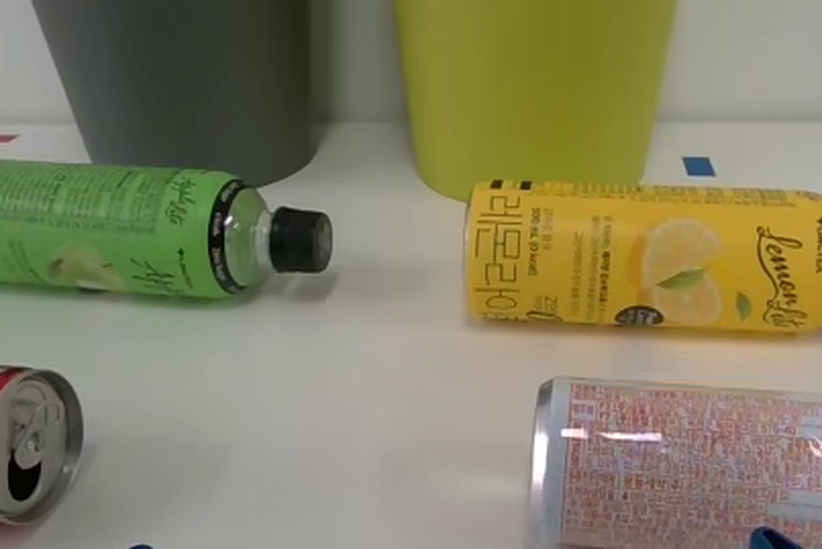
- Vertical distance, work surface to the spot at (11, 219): 4.7cm
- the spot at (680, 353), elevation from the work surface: 0.0cm
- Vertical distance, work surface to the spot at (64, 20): 11.4cm
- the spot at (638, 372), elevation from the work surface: 0.0cm
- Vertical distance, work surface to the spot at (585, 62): 9.0cm
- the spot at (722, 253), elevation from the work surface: 4.8cm
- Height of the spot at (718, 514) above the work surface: 3.2cm
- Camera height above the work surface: 19.8cm
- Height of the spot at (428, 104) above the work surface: 5.9cm
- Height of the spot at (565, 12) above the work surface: 11.8cm
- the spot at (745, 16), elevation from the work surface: 8.1cm
